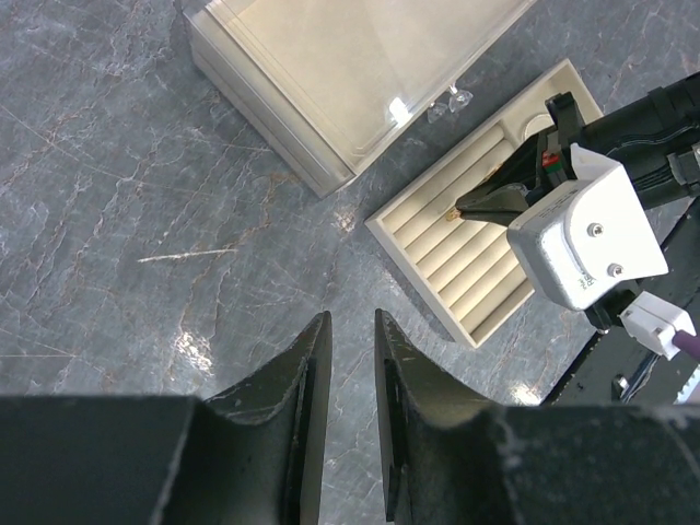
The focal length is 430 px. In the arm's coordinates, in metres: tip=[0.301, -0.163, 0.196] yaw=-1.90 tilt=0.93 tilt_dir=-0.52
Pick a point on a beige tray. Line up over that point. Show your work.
Beige tray: at (461, 263)
Going straight down, the gripper lands at: (295, 296)
Gap right in the picture ≈ 0.135 m
Gap up in the picture ≈ 0.025 m
Picture right, in the arm's axes = (cos(yaw), sin(yaw)) = (cos(-1.90), sin(-1.90)) = (-0.323, -0.946)
Picture up, in the arm's axes = (-sin(yaw), cos(yaw)) = (0.946, -0.323)
Move = gap right × picture right + gap up × picture up = 0.135 × (-0.323, -0.946) + 0.025 × (0.946, -0.323) = (-0.020, -0.136) m
New position = tip + move = (0.301, -0.163) + (-0.020, -0.136) = (0.281, -0.299) m
Length of the move = √((-0.020)² + (-0.136)²) = 0.137 m
Lined up already (within 0.02 m)? 0.137 ≥ 0.02, so no
